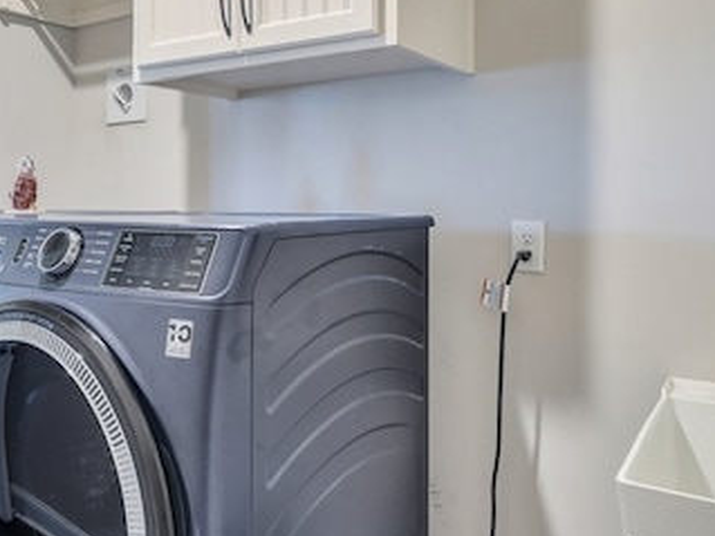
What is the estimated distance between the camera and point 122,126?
2.25 metres

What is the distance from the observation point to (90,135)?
2.33m

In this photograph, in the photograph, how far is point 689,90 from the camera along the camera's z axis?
1425 mm

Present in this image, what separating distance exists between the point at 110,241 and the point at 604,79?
1.03m

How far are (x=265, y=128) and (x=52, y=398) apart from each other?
1.05 metres

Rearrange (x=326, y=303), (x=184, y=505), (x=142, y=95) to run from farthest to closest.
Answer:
1. (x=142, y=95)
2. (x=326, y=303)
3. (x=184, y=505)

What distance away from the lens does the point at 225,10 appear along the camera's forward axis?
1494 millimetres

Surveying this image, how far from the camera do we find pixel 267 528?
1060 mm

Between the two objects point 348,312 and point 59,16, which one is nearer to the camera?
point 348,312

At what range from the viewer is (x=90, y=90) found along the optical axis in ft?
7.64

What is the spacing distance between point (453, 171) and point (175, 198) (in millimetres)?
902

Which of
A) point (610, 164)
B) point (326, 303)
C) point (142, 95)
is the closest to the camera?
point (326, 303)

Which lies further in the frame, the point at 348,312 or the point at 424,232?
the point at 424,232

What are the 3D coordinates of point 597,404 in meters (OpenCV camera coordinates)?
(0.48, 0.28, 1.54)

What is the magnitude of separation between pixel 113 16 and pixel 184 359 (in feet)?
5.49

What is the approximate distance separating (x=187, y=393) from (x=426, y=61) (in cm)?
91

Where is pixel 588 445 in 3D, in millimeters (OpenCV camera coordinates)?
(470, 364, 1556)

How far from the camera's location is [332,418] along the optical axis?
124cm

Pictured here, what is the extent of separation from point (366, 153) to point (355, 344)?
624mm

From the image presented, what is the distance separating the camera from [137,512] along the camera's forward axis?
0.99 meters

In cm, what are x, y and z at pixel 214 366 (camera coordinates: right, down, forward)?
(-20, 14, 98)

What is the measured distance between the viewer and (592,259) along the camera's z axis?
1525 mm

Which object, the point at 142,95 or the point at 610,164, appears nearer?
the point at 610,164
